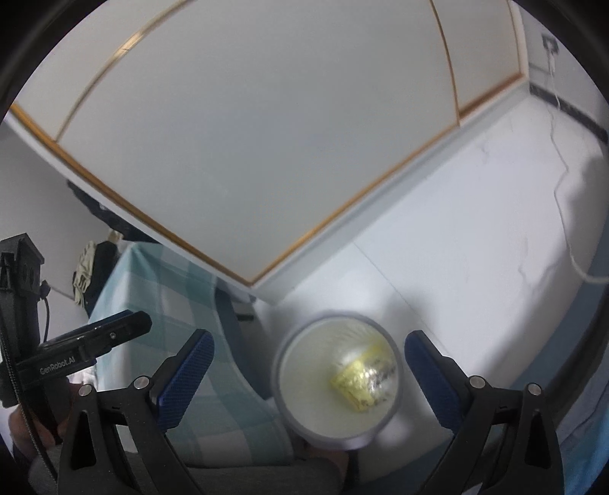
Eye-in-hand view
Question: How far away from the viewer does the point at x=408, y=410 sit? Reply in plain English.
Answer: The point at x=408, y=410 sits about 40.0 cm away.

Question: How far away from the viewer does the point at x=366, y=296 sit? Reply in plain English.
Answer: The point at x=366, y=296 sits about 56.4 cm away.

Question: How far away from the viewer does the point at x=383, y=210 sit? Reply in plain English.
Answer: The point at x=383, y=210 sits about 62.9 cm away.

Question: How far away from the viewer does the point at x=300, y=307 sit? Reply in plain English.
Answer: The point at x=300, y=307 sits about 63.9 cm away.

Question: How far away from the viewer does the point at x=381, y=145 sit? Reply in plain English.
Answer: The point at x=381, y=145 sits about 47.6 cm away.

